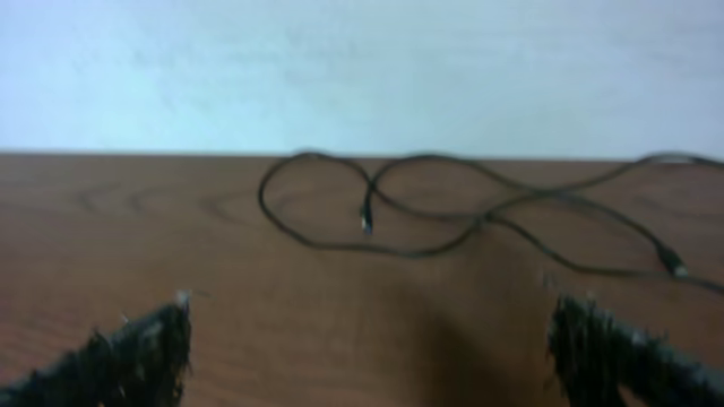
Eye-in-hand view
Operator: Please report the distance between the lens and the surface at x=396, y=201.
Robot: 43.1 cm
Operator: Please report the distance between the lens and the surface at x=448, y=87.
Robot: 41.6 cm
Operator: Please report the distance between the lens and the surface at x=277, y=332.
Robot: 32.6 cm
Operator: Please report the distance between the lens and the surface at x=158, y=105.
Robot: 49.9 cm
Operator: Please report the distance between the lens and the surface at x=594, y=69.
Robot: 37.7 cm
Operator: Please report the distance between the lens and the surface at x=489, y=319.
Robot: 31.6 cm
